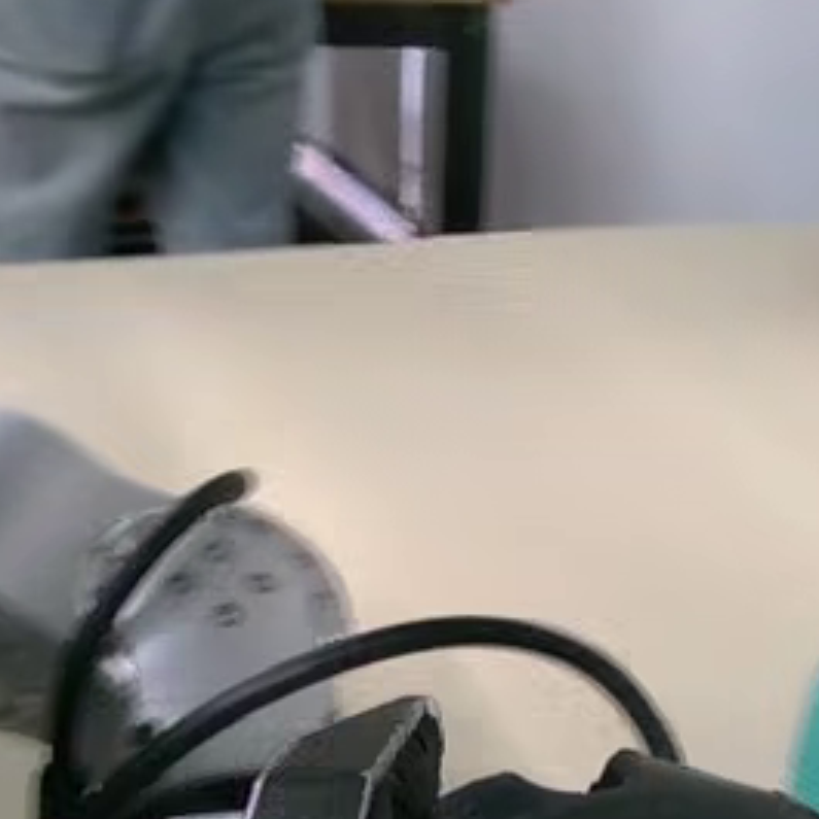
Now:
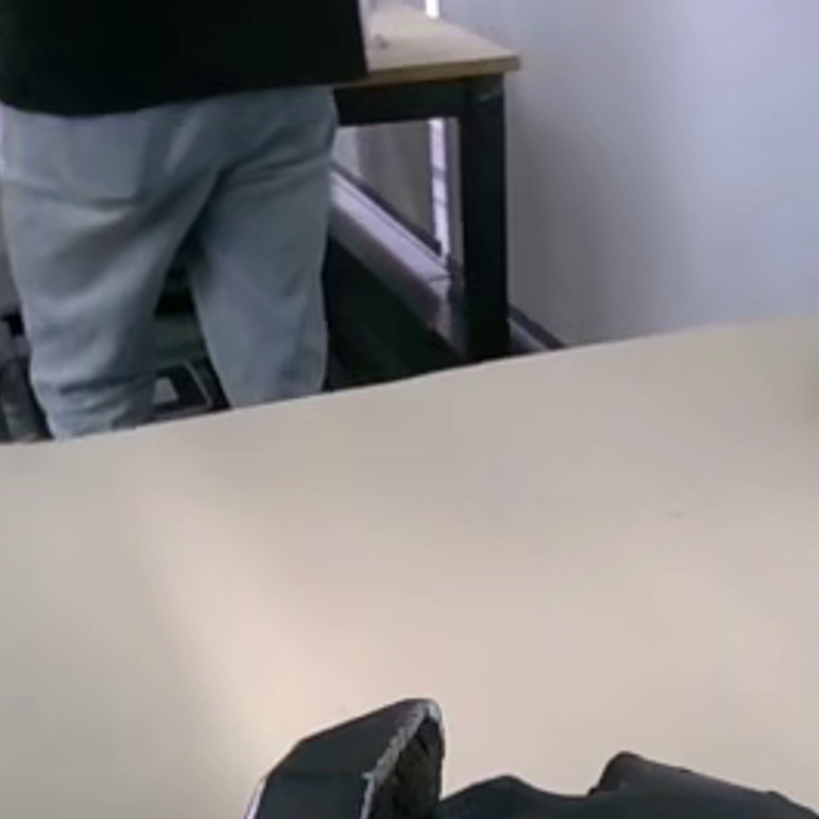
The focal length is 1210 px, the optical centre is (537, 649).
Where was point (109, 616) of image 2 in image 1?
[63, 430]
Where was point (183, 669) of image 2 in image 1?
[149, 481]
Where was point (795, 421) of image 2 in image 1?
out of view
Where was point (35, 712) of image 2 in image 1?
out of view
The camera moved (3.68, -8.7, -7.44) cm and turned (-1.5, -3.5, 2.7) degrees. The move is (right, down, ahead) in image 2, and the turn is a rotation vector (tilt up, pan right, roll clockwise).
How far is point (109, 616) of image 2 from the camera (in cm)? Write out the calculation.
Same point in image 1: (63, 430)
Lens distortion: small
Without the rotation = (63, 430) rotated by (1.5, 3.5, -2.7) degrees = (134, 423)
Disparity in y = 423 - 616 = -193 px
Pixels from centre = 423 - 649 = -226 px
Depth = (focal length × move down - pixels from centre × move ahead) / disparity = (1210 × (-8.7) - (-226) × (-7.44)) / (-193) = (-10527 - 1681.44) / (-193) = -12208.44 / (-193) = 63.3 cm
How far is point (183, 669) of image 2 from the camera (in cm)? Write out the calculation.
Same point in image 1: (149, 481)
Lens distortion: small
Without the rotation = (149, 481) rotated by (1.5, 3.5, -2.7) degrees = (220, 468)
Disparity in y = 468 - 669 = -201 px
Pixels from centre = 468 - 649 = -181 px
Depth = (focal length × move down - pixels from centre × move ahead) / disparity = (1210 × (-8.7) - (-181) × (-7.44)) / (-201) = (-10527 - 1346.64) / (-201) = -11873.64 / (-201) = 59.1 cm
